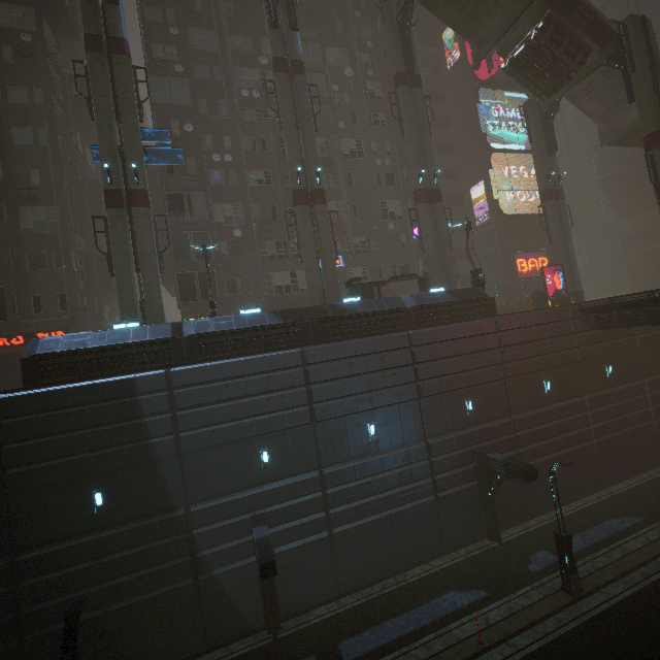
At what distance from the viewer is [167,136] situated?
2055 cm

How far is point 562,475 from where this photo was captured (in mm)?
20469

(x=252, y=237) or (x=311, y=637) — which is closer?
(x=311, y=637)

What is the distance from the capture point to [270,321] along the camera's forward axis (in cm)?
1647

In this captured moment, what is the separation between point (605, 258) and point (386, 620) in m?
62.0

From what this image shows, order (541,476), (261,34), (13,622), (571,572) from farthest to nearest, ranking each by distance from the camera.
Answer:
(261,34)
(541,476)
(571,572)
(13,622)

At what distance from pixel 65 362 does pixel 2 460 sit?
3991 millimetres

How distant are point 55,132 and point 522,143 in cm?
4275

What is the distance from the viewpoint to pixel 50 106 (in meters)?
23.8

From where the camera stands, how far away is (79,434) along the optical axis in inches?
515

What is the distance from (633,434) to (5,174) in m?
46.1

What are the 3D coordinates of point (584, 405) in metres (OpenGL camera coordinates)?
(16.38, -4.88, -21.27)

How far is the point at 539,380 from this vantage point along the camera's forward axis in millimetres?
20641

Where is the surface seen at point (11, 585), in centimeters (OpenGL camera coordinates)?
(-1173, -941, -1216)

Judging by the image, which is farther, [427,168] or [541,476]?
[427,168]

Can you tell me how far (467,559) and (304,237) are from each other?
20142 millimetres

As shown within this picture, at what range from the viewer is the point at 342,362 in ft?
54.6

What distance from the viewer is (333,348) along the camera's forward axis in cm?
1656

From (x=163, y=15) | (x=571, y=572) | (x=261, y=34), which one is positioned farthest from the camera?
(x=261, y=34)

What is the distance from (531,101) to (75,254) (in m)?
38.7

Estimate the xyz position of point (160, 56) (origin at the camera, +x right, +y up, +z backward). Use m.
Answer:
(-12.84, 20.72, -24.97)

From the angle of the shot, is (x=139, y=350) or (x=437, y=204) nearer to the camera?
(x=139, y=350)

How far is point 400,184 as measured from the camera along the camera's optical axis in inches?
1257
